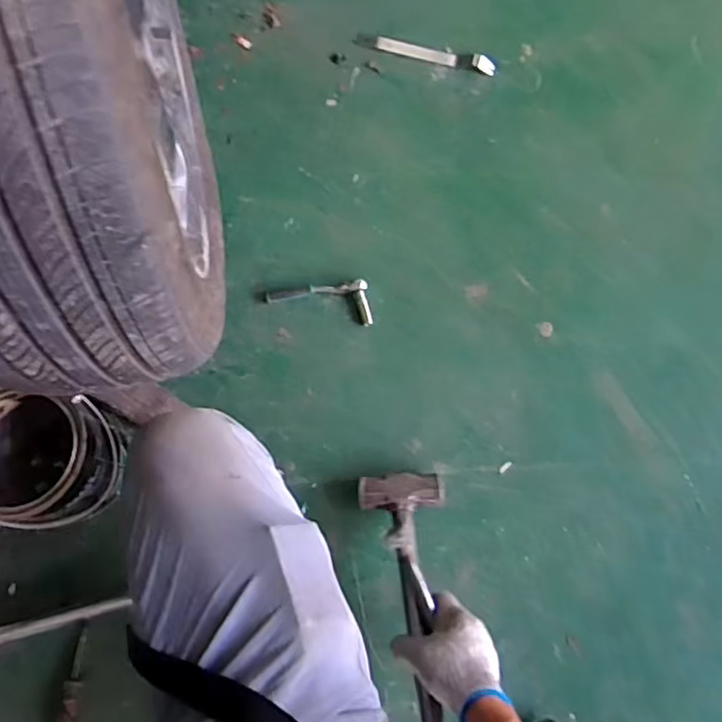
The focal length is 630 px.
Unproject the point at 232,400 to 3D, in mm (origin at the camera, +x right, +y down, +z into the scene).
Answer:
(-183, 56, 895)

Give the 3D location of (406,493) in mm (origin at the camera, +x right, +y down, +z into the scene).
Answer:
(58, 170, 810)

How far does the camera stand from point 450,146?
3.212 feet

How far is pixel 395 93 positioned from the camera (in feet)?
3.335

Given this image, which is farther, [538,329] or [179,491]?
[538,329]

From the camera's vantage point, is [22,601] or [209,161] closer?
[22,601]

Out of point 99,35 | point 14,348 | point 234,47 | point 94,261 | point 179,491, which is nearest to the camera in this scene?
point 99,35

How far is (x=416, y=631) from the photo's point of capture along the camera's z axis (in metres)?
0.711

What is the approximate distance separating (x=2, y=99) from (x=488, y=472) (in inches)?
27.41

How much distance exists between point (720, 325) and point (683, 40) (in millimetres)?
484

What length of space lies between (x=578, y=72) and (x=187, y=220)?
27.46 inches

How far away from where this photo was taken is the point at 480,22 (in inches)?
41.05

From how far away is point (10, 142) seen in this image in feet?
1.256

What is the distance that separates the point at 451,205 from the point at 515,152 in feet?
0.432

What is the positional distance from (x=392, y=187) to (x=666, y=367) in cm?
48.7

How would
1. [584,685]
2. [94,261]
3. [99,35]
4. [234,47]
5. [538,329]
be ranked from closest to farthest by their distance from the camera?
[99,35] < [94,261] < [584,685] < [538,329] < [234,47]

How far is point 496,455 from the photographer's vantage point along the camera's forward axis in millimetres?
867

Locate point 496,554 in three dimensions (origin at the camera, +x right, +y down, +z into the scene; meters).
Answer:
(0.179, 0.256, 0.836)

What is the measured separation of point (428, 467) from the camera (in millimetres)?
871

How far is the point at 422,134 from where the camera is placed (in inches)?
39.03

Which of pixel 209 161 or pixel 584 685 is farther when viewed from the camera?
pixel 209 161

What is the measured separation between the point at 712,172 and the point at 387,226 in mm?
552

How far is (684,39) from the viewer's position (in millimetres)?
1045
